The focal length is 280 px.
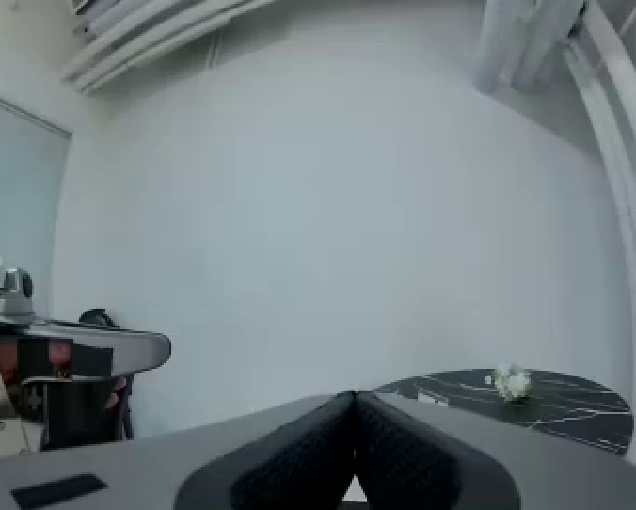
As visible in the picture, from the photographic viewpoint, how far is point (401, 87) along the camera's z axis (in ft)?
4.042

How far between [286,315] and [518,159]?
1246 millimetres

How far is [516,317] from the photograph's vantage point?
3.119ft

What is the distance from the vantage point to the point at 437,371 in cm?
102.8

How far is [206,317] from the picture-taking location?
4.655 ft

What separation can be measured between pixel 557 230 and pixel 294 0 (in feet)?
6.866

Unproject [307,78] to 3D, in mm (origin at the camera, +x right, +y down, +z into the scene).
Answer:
(-76, -957, 1411)

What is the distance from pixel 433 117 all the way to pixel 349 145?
417 millimetres

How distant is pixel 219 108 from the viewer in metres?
1.587

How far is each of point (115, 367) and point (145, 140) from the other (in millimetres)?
2124

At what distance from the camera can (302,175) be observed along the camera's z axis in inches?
52.59

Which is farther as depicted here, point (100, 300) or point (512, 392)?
point (100, 300)

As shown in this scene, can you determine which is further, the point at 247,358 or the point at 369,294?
the point at 247,358

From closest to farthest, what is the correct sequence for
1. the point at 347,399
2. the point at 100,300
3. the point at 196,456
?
1. the point at 196,456
2. the point at 347,399
3. the point at 100,300

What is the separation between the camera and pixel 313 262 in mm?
1261

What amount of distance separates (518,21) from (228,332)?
5.966ft

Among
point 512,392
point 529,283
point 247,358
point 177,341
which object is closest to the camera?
point 512,392

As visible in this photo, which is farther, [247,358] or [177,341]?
[177,341]

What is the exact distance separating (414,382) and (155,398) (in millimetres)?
1472

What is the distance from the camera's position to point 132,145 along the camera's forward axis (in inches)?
72.13

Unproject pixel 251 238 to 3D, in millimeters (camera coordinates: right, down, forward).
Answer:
(-326, -82, 1383)

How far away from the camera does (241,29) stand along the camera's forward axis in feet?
5.453

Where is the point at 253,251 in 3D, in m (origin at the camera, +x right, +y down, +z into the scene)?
(-0.313, -0.018, 1.370)
